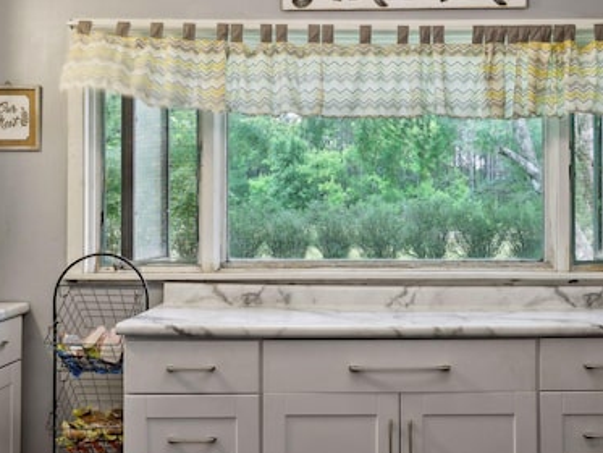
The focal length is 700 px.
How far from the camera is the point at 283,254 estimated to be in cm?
288

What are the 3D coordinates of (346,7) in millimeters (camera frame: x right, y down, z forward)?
(178, -859, 2715)

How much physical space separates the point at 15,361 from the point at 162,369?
31.9 inches

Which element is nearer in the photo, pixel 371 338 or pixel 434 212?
pixel 371 338

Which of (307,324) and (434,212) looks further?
(434,212)

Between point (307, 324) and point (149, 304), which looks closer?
point (307, 324)

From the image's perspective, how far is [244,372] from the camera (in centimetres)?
227

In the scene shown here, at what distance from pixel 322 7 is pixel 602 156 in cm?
126

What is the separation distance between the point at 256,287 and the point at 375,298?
0.46 meters

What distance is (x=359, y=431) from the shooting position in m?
2.25

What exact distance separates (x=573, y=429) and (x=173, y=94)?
72.4 inches

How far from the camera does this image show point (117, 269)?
9.34 feet

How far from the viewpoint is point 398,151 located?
9.30ft

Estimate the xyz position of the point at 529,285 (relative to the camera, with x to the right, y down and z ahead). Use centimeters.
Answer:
(89, 23, 269)

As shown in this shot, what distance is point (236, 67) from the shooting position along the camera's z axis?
106 inches

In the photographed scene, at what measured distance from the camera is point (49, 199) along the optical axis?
2.83 meters

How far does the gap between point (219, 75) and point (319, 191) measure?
2.00ft

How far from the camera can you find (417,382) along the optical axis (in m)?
2.23

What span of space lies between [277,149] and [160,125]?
0.48 metres

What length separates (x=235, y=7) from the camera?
2764 mm

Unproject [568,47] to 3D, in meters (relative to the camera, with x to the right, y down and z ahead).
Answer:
(1.01, -0.68, 2.58)
